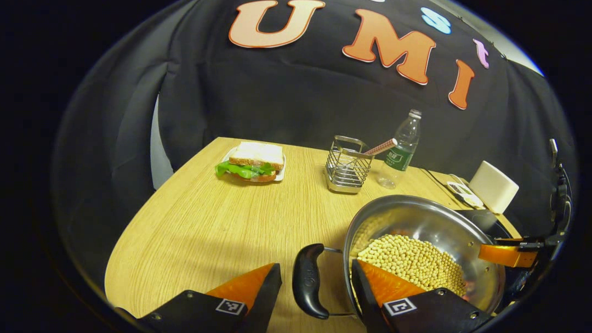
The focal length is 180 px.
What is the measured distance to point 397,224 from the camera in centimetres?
22.2

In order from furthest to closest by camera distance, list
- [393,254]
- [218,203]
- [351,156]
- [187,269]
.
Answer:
[351,156], [218,203], [393,254], [187,269]

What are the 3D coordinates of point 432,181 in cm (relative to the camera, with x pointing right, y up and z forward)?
(48.7, -5.1, 48.6)

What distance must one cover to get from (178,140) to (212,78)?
30.9cm

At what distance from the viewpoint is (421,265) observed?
161mm

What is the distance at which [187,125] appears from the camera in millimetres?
608

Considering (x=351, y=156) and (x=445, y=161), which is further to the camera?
(x=445, y=161)

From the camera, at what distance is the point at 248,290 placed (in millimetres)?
86

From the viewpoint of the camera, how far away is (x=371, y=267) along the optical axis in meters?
0.114

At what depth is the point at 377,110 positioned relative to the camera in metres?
0.554

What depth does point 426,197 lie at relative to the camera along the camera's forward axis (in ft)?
1.226

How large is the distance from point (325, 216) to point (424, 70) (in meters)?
0.702

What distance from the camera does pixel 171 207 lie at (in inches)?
8.73

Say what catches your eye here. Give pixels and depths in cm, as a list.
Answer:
- desk (203,226): 20.6 cm
- plate (280,175): 34.8 cm
- pot (422,242): 20.0 cm

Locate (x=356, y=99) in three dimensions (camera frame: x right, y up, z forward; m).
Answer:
(0.201, 0.269, 0.545)

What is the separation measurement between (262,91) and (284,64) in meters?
0.135

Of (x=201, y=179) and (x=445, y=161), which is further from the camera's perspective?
(x=445, y=161)

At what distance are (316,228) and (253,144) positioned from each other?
251mm
